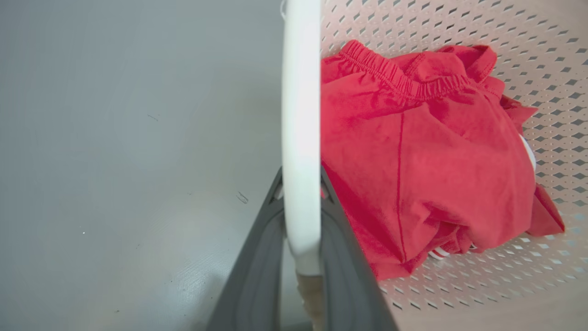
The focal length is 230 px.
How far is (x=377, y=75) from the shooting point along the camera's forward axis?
0.168 meters

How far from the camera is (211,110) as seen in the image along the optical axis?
25.5 centimetres

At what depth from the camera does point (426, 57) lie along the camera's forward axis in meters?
0.178

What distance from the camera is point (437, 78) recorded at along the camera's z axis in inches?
6.75

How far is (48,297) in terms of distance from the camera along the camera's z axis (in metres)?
0.197

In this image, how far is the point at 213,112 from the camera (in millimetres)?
255

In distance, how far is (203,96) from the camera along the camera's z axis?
255 mm

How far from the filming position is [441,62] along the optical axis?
176 millimetres
